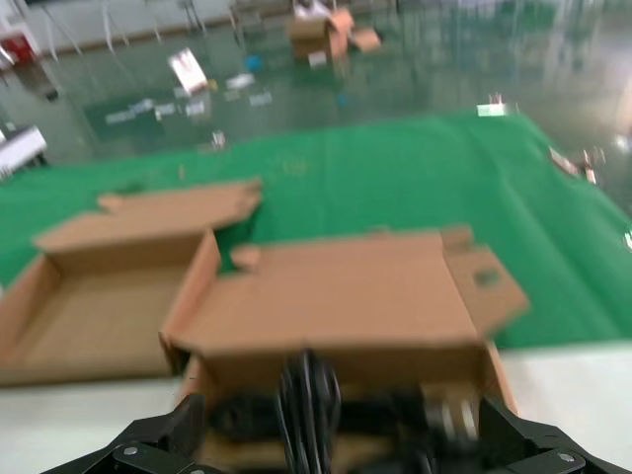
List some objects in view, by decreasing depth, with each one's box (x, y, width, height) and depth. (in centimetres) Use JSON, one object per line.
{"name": "red object", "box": [0, 34, 36, 31], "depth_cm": 669.7}
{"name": "blue object", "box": [245, 54, 18, 18], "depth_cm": 464.7}
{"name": "open cardboard box", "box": [287, 9, 67, 51], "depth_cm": 412.1}
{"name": "open cardboard box", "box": [0, 182, 261, 204], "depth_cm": 50.6}
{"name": "green cloth", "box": [0, 113, 632, 235], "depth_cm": 46.6}
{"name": "open cardboard box", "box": [162, 228, 365, 240], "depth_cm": 36.2}

